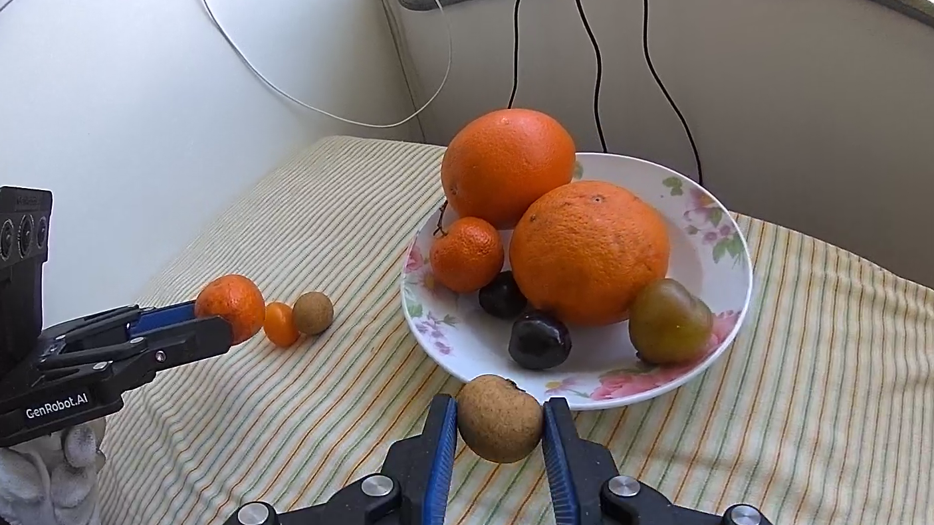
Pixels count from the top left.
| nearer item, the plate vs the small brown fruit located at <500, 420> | The small brown fruit |
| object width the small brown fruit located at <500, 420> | 1.0 in |
